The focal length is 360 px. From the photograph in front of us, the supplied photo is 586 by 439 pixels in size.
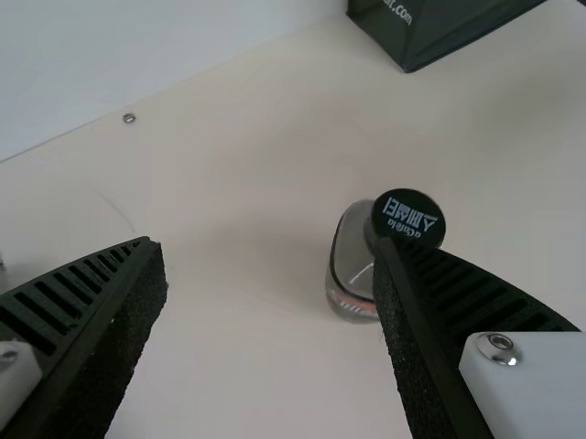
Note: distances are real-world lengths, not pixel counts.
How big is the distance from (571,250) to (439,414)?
1.226ft

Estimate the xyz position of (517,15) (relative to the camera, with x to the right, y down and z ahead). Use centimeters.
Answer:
(30.2, -26.7, 47.4)

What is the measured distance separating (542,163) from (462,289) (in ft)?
1.257

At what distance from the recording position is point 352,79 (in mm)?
436

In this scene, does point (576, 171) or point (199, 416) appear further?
point (576, 171)

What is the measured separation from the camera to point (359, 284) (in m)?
0.209

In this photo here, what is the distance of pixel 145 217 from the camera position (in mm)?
365

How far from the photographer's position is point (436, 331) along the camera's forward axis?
0.077 meters

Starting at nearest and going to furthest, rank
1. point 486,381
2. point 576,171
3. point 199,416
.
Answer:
point 486,381 → point 199,416 → point 576,171

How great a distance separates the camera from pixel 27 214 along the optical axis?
36.7 cm

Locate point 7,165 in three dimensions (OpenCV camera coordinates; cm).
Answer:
(-31.5, -5.3, 39.0)

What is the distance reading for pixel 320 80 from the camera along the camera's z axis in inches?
17.12

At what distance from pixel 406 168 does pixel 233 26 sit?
259 mm

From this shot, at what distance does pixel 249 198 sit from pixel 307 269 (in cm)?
9.6

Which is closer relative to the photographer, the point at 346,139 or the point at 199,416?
the point at 199,416

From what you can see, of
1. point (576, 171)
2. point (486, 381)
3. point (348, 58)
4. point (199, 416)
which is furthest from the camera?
point (348, 58)

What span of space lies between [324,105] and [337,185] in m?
0.106

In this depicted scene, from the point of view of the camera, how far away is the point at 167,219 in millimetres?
364

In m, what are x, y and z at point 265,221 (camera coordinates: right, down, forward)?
(-0.028, 0.008, 0.361)

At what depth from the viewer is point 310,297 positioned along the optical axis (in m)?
0.330

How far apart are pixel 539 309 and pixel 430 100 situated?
39.1cm

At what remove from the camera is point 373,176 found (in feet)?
1.247

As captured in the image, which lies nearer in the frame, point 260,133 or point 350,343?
point 350,343
